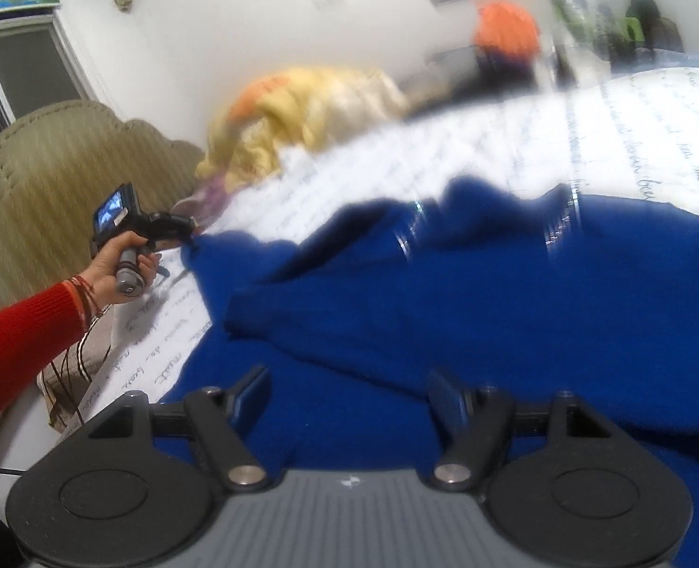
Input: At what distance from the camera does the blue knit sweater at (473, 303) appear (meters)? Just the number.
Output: 0.205
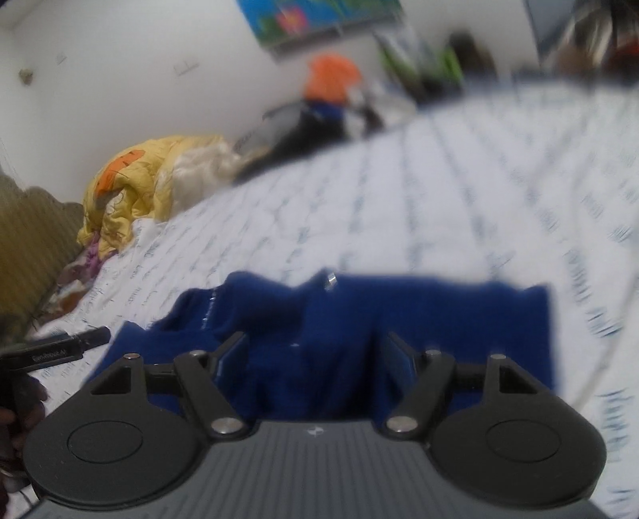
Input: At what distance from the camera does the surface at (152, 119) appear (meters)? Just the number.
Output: 1.679
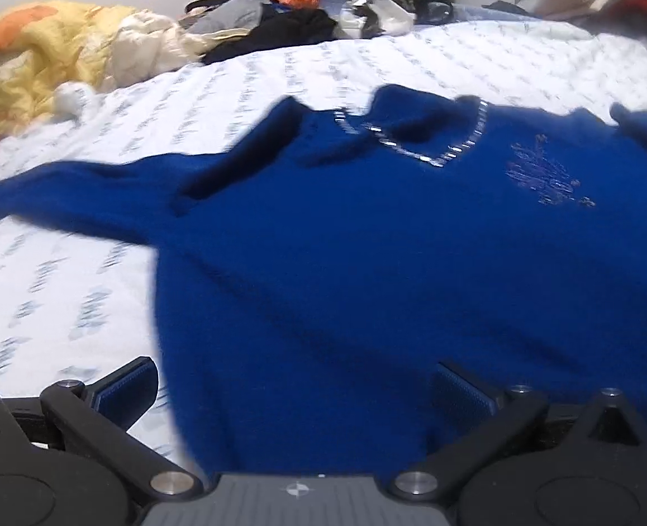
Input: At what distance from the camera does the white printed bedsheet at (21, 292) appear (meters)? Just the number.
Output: 0.251
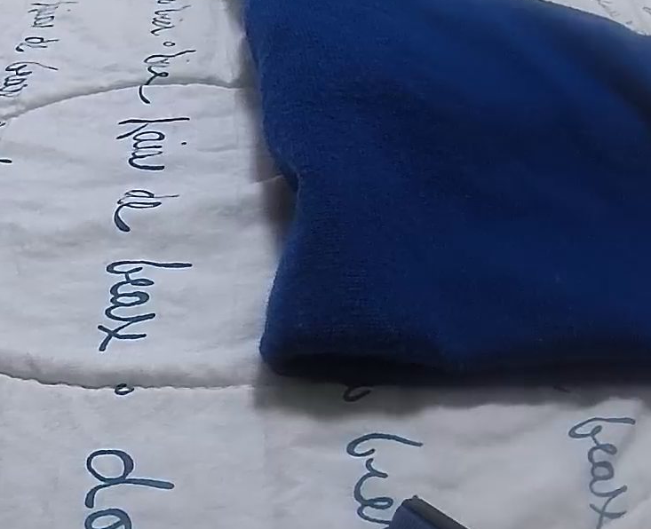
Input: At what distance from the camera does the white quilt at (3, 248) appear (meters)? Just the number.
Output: 0.192
